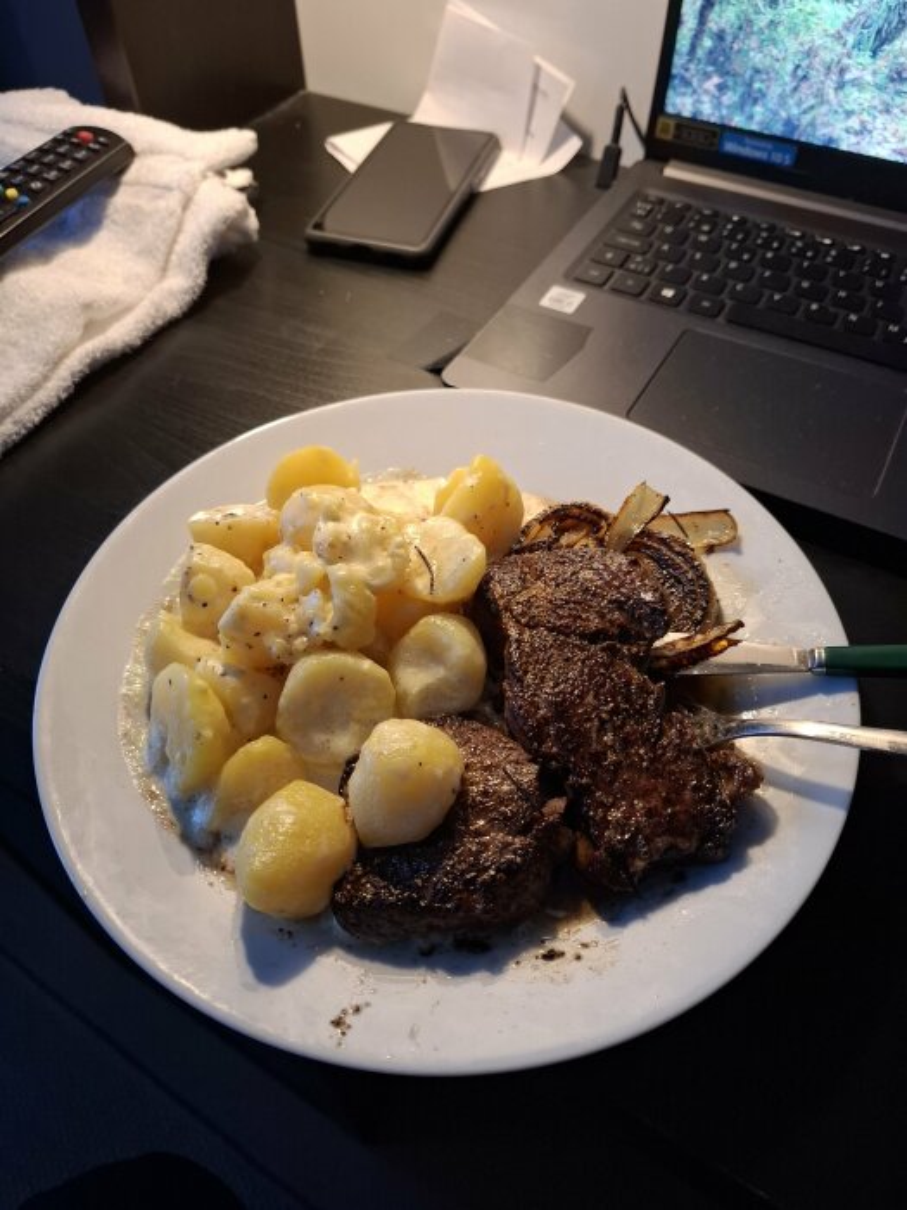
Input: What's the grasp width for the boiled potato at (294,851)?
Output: 3.9 centimetres
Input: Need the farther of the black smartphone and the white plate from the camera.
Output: the black smartphone
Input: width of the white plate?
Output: 24.2 centimetres
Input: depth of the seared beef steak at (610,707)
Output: 40.7 centimetres
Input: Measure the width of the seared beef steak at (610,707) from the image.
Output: 7.5 centimetres
